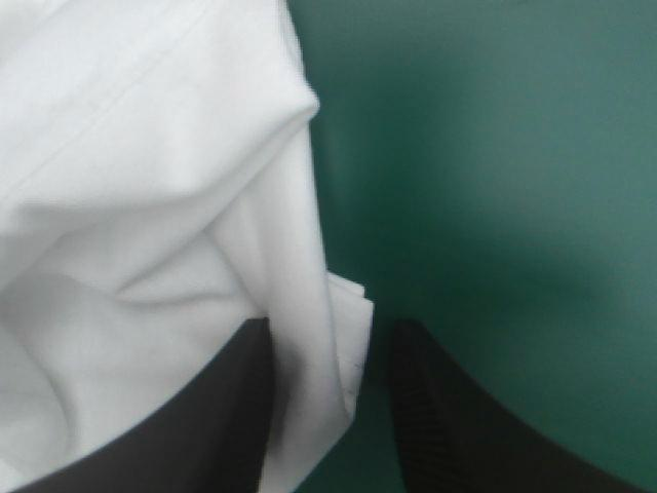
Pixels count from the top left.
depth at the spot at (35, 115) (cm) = 8.4
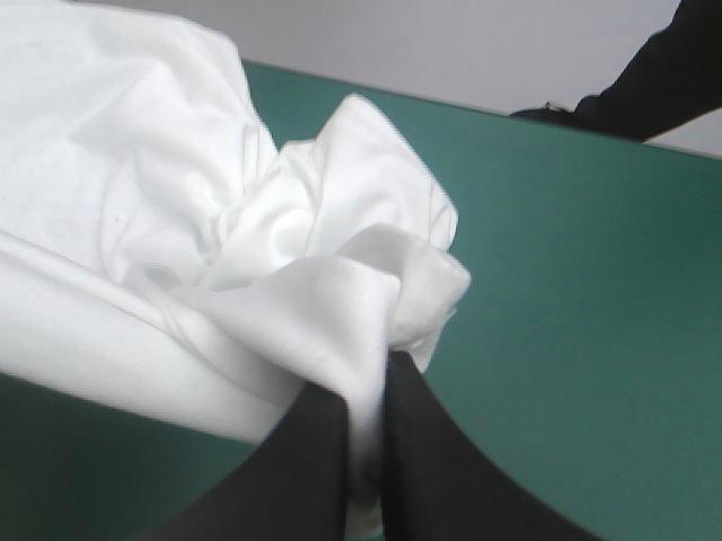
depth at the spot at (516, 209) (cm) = 39.3
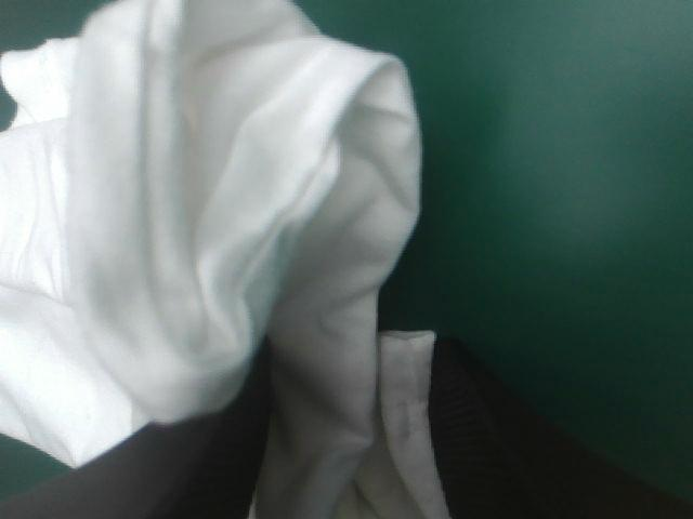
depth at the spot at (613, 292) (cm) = 9.9
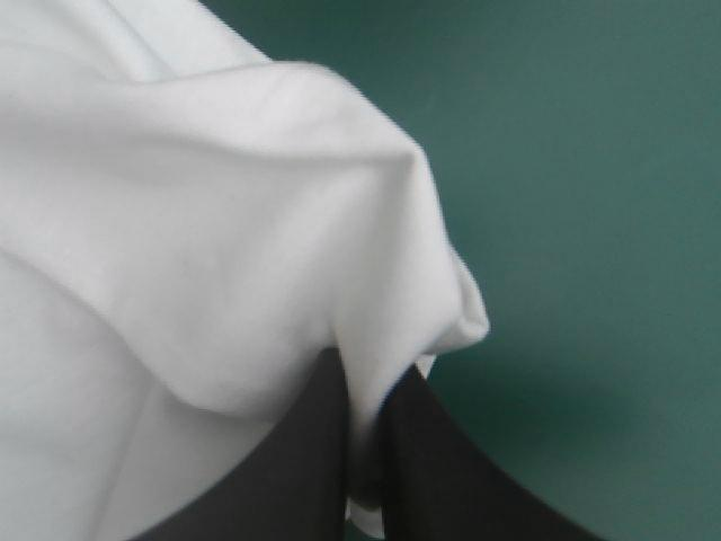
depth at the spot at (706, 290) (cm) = 12.1
